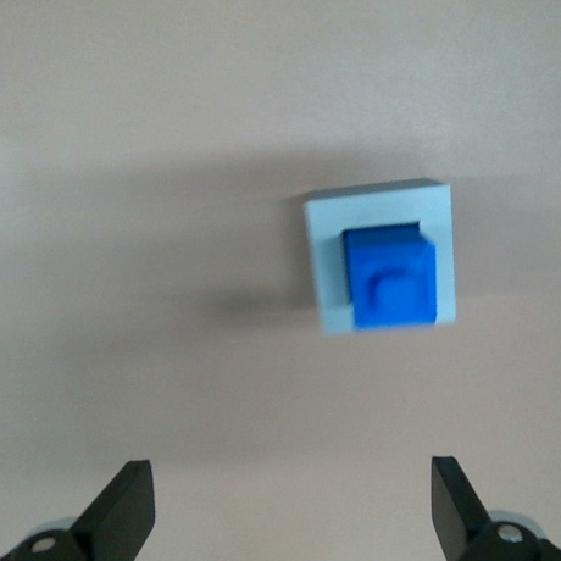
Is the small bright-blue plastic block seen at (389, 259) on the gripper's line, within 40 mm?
No.
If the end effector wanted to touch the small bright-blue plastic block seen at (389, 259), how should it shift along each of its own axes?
Right: 44 mm; up: 58 mm; forward: 116 mm.
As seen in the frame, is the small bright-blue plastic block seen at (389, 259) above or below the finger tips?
Above.
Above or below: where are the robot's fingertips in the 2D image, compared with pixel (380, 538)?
Above.
